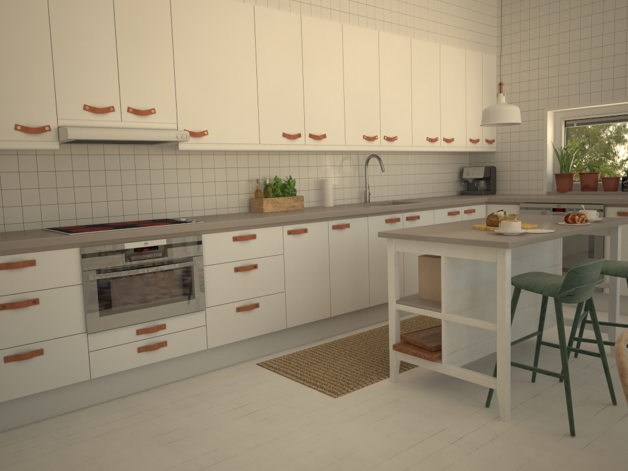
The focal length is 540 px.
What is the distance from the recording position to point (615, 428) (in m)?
2.47

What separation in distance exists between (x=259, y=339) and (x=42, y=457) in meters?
1.49

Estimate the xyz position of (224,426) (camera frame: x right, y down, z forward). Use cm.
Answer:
(-43, 94, 262)

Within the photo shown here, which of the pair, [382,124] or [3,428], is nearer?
[3,428]

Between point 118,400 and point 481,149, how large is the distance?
13.3ft

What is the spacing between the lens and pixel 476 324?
264cm

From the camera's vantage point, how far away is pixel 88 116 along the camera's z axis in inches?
117

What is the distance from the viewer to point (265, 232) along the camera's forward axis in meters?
3.50

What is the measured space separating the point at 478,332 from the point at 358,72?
227 cm

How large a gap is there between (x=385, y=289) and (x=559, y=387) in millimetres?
1584

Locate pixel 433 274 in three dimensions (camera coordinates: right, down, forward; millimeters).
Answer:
(653, 235, 2979)

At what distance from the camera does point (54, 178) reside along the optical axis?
319 centimetres

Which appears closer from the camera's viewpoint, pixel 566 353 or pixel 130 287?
pixel 566 353

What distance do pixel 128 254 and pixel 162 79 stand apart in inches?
42.3

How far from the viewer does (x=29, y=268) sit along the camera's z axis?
2.62m

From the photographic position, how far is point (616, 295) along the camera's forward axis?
3339mm

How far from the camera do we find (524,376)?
3.13m

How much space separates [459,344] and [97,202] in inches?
90.4

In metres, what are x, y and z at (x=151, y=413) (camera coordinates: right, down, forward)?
(-0.83, 0.94, 2.79)

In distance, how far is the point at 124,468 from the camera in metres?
2.27

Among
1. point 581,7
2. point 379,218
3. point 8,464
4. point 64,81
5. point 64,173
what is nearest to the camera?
point 8,464

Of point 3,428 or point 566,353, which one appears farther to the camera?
point 3,428

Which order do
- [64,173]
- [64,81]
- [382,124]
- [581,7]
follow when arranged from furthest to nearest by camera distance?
[581,7], [382,124], [64,173], [64,81]
